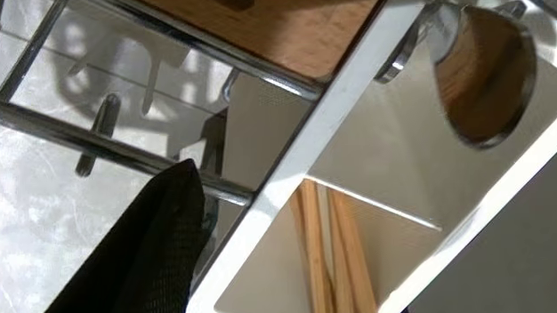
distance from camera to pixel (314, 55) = 0.162 m.
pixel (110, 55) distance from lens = 0.826 m.
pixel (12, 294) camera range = 1.087 m.
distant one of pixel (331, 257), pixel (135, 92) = Pixel (135, 92).
